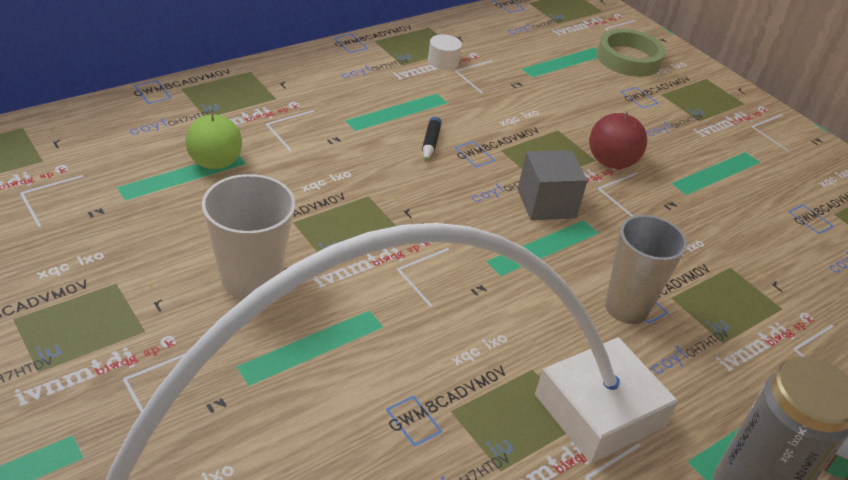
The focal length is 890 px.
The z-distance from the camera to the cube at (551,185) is 0.989 metres.
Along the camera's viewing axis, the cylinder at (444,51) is 1.228 metres out.
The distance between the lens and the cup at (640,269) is 0.854 metres.
